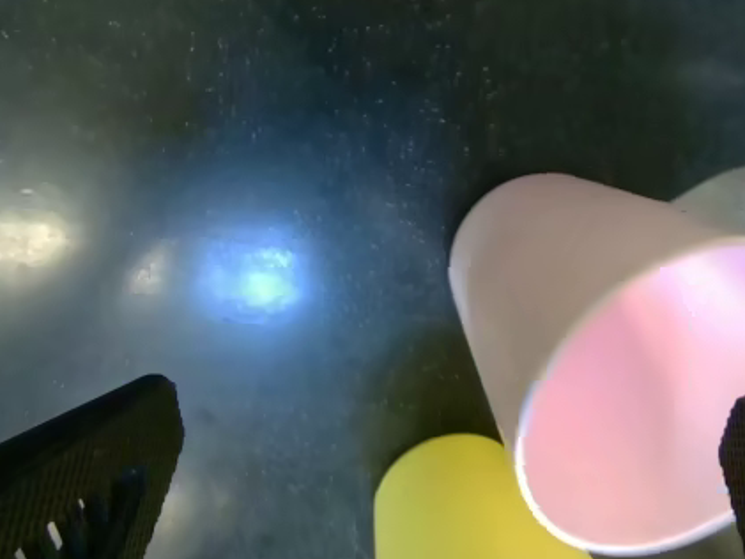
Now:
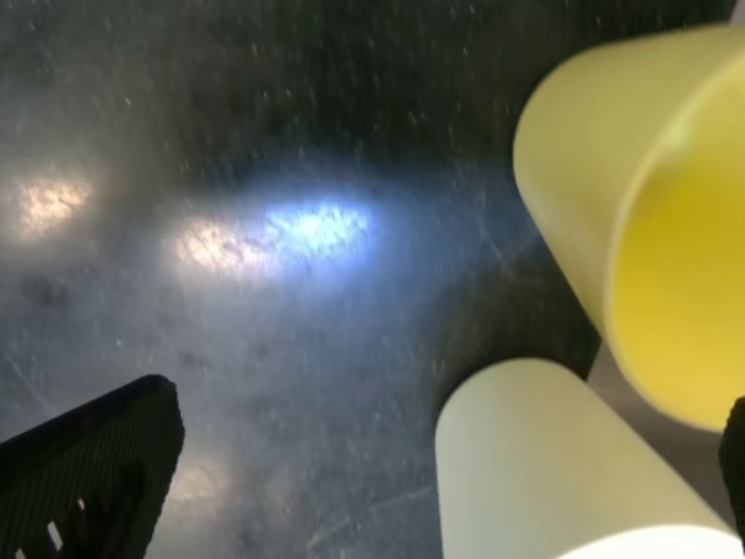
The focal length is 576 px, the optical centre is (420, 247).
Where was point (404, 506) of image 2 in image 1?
out of view
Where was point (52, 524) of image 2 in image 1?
on the gripper
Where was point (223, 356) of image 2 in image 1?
out of view
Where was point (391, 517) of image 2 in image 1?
out of view
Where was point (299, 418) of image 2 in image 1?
out of view
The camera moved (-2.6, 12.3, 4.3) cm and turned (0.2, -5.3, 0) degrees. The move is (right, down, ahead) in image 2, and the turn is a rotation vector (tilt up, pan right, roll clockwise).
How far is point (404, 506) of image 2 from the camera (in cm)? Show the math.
Same point in image 1: out of view, so can't triangulate
Depth ≈ 20.7 cm
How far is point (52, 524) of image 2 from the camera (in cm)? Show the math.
Same point in image 1: it moves with the camera, so can't triangulate
Depth ≈ 6.8 cm
